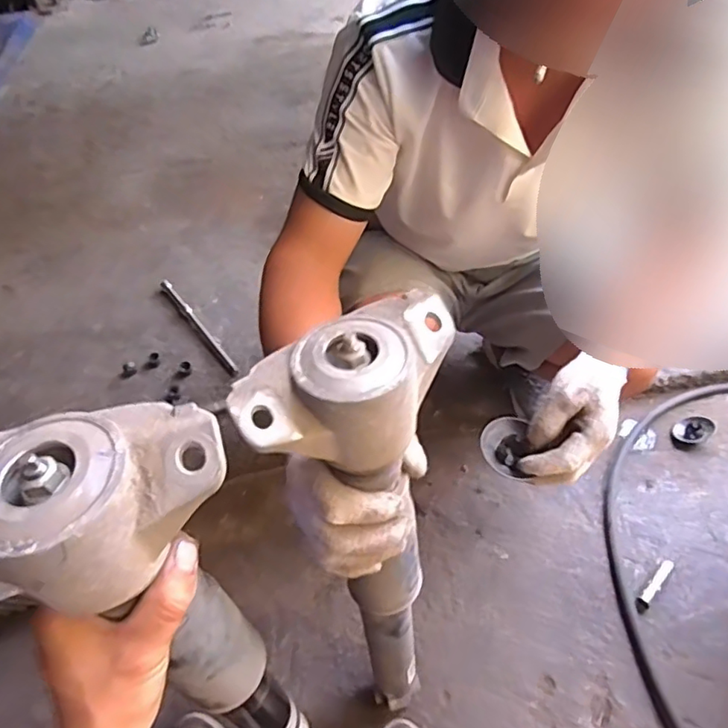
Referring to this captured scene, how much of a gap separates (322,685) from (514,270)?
0.662 meters

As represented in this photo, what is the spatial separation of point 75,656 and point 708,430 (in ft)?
3.736

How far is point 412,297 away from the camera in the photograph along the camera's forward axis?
37.3 cm

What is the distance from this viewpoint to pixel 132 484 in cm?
26.0

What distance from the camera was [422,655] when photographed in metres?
0.826

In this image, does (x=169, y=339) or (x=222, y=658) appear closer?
(x=222, y=658)

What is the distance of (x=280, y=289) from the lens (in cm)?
64.6

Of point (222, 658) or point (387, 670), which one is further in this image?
point (387, 670)

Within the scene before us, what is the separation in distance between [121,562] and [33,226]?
1778 millimetres

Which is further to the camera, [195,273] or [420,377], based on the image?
[195,273]

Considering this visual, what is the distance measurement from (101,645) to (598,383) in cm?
49.5

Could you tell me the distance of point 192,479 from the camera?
0.266m

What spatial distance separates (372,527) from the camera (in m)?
0.396

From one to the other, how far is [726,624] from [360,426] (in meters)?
0.809

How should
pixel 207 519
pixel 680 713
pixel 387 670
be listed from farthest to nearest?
pixel 207 519 → pixel 680 713 → pixel 387 670

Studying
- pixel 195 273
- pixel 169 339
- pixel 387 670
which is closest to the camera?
pixel 387 670

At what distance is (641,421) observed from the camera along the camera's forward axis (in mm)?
1137

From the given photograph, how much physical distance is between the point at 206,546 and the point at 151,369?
1.500ft

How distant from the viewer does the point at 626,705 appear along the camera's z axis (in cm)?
78.2

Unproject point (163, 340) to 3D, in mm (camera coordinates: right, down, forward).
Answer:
(-457, -55, 1329)

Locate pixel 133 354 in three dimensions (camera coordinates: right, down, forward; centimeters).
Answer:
(-52.9, -2.2, 133.3)

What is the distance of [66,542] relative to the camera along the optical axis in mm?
235

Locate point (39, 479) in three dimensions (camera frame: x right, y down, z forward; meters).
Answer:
(-0.137, 0.049, 0.247)
